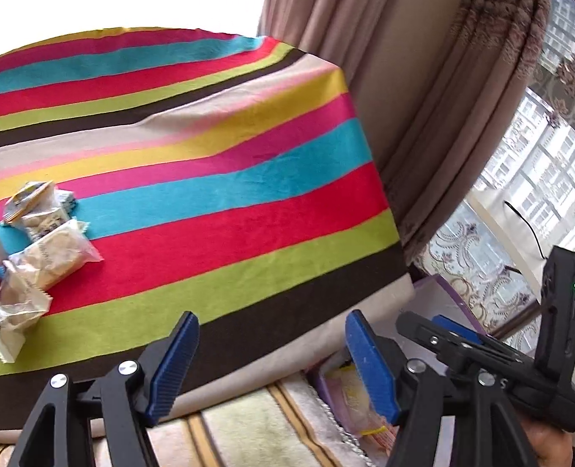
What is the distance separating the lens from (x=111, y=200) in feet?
0.758

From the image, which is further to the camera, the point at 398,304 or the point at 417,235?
the point at 417,235

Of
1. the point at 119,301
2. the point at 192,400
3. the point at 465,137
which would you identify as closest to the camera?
the point at 192,400

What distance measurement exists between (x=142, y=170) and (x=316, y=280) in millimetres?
242

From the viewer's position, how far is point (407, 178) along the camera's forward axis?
0.783 metres

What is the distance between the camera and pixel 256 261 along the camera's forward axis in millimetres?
244

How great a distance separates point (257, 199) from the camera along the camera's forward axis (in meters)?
0.308

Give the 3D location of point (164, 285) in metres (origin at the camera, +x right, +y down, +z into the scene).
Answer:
(-0.100, 0.042, 0.193)

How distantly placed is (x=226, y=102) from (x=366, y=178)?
0.236 meters

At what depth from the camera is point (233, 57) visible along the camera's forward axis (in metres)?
0.452

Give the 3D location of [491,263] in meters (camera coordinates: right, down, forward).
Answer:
(0.887, 0.112, 0.865)

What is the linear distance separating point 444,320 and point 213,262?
23.4 centimetres

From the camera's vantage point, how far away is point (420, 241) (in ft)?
2.672

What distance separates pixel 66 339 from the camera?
0.421 feet

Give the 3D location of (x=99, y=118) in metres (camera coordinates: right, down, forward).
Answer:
(-0.305, -0.199, 0.317)

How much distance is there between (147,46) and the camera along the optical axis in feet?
1.231

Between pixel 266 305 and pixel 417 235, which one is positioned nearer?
pixel 266 305

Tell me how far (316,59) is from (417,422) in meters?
0.463

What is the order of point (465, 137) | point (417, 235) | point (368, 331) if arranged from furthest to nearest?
point (417, 235) → point (465, 137) → point (368, 331)

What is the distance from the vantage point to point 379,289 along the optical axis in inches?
10.83

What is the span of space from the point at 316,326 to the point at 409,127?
825mm

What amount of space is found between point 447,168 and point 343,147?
504 mm

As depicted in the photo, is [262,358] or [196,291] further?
[196,291]
